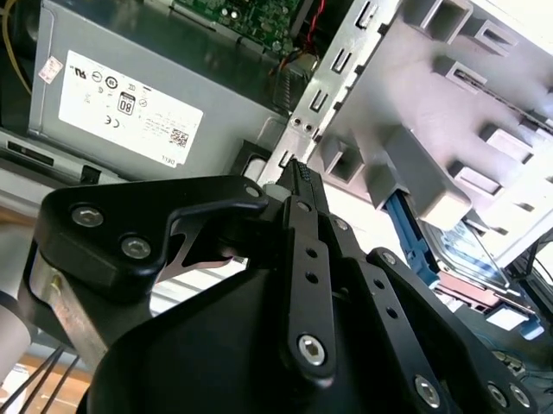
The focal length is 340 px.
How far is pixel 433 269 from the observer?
0.855ft

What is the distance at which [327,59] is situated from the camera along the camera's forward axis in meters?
0.166

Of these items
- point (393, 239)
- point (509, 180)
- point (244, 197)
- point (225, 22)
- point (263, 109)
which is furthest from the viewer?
point (393, 239)

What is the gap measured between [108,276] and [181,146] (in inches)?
5.87

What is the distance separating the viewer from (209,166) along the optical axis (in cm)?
21.3

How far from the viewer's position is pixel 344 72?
167 mm

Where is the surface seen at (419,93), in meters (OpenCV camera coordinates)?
(0.140, -0.109, 0.331)

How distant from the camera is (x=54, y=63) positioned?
184 millimetres

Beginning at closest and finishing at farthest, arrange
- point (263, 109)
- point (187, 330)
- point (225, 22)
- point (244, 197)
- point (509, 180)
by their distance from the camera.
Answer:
point (187, 330), point (244, 197), point (263, 109), point (225, 22), point (509, 180)

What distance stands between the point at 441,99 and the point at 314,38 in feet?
0.701

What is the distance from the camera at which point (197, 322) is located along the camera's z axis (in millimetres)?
67

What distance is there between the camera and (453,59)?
0.298 m

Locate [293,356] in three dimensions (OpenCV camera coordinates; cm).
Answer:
(0.3, 2.7, 6.0)

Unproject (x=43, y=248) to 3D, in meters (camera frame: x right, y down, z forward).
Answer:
(-0.050, 0.009, 0.073)

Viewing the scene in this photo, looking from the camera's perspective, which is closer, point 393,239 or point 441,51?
point 441,51

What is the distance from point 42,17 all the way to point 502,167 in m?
0.415

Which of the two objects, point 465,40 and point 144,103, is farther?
point 465,40

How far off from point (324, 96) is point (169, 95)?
0.283 ft

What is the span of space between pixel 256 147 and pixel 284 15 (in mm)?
158

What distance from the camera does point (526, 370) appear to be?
1890 mm

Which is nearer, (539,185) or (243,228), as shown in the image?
(243,228)

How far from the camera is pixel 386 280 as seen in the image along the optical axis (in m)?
0.097

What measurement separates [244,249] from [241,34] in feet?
0.834
